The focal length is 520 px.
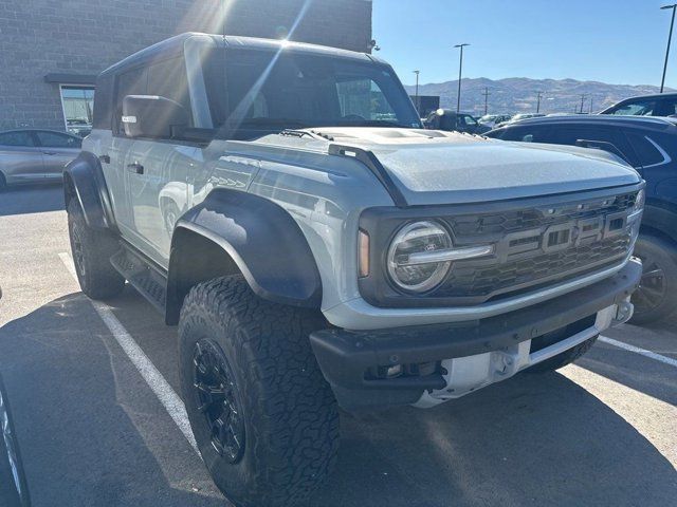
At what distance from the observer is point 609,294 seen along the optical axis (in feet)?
8.00

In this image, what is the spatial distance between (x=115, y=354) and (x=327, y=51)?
8.83 ft

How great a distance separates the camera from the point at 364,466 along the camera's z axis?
2605 mm

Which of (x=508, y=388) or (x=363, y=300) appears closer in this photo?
(x=363, y=300)

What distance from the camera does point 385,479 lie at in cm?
252

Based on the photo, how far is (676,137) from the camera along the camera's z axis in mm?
4301

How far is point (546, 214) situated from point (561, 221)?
0.12 meters

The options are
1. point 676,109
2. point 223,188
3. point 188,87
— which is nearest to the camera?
point 223,188

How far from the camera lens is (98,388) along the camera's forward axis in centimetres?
335

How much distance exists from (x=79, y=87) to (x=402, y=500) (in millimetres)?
17221

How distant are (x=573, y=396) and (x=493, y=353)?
165 centimetres

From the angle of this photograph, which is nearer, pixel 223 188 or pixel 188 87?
pixel 223 188

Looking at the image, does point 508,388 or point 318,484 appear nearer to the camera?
point 318,484

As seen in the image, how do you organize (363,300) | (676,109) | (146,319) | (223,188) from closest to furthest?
(363,300) < (223,188) < (146,319) < (676,109)

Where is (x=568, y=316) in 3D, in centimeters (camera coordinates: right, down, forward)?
(98, 27, 221)

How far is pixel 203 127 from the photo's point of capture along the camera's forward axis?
9.45ft

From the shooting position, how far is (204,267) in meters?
2.74

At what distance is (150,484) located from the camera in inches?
97.7

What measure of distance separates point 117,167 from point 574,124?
13.8 ft

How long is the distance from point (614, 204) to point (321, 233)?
148cm

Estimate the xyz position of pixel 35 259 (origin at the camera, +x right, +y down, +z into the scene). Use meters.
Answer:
(-3.86, 0.07, 6.58)

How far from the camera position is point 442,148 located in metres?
2.42

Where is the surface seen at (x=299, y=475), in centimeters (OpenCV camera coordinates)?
(-15, 88, 204)
